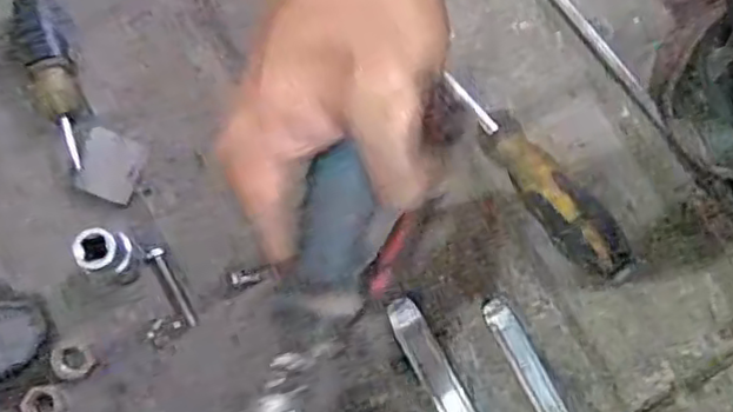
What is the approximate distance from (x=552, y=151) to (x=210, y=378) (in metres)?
0.272

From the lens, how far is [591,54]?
53.7 centimetres

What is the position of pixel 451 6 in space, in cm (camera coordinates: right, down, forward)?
(6.1, -14.0, 55.1)

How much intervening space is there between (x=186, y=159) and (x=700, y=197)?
350 mm

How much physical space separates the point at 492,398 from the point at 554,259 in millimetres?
101

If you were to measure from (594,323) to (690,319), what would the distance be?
64 millimetres

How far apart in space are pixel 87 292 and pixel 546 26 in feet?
1.181

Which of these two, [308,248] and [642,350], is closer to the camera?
[308,248]

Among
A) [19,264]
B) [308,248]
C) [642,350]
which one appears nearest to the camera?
[308,248]

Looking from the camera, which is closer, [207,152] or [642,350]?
[642,350]

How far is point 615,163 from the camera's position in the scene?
514 mm

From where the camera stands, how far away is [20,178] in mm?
561

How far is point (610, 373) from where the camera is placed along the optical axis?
0.487 m

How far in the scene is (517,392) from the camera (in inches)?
19.09

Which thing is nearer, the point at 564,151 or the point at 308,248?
the point at 308,248

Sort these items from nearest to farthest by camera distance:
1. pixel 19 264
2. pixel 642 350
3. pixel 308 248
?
pixel 308 248 → pixel 642 350 → pixel 19 264

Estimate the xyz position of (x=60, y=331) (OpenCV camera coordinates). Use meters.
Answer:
(-0.195, 0.081, 0.519)

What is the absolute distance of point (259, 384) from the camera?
0.501m

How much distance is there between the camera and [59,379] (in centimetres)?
50.8

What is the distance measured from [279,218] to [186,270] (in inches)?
11.56

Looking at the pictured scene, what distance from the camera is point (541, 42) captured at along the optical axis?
1.781 feet

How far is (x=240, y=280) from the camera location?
522mm

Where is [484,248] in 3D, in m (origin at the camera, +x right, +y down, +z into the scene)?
(0.078, 0.028, 0.507)
